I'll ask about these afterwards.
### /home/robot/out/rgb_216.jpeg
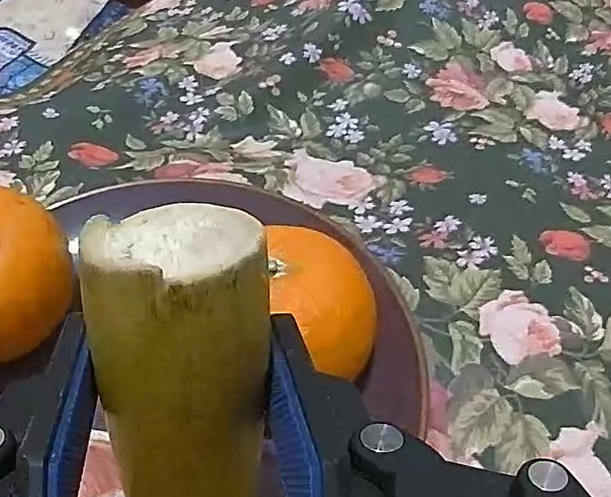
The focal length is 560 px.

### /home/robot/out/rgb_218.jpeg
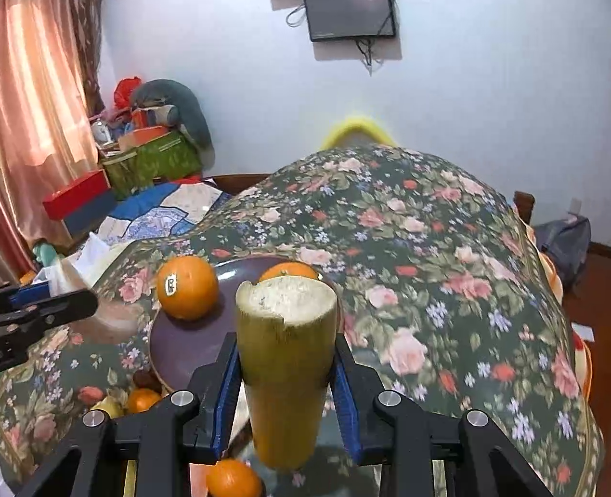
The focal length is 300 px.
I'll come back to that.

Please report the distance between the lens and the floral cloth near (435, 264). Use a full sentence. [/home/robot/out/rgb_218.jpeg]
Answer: Along the camera's viewing axis, the floral cloth near (435, 264) is 358 mm out.
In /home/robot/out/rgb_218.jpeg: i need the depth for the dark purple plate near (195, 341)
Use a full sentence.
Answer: The dark purple plate near (195, 341) has a depth from the camera of 274 mm.
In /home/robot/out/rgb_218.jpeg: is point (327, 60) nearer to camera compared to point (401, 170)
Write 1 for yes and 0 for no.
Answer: 0
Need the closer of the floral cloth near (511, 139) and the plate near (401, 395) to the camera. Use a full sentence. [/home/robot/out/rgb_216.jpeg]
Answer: For the floral cloth near (511, 139) versus the plate near (401, 395), closer to the camera is the plate.
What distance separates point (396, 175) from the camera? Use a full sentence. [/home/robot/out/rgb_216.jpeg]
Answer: The distance from the camera to point (396, 175) comes out to 311 mm.
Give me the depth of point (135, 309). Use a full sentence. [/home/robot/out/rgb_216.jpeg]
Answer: The distance from the camera to point (135, 309) is 89 mm.
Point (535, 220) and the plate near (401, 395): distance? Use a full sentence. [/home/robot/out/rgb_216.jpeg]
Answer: Point (535, 220) and the plate near (401, 395) are 132 mm apart.
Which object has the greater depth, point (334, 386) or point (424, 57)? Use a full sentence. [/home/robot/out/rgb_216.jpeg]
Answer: Checking point (334, 386) against point (424, 57), the farther from the camera turns out to be point (424, 57).
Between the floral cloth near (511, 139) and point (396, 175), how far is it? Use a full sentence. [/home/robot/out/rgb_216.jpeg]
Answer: The floral cloth near (511, 139) lies at a distance from point (396, 175) of about 86 mm.
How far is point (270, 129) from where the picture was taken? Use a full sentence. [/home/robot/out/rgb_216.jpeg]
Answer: The distance from the camera to point (270, 129) comes out to 357 mm.
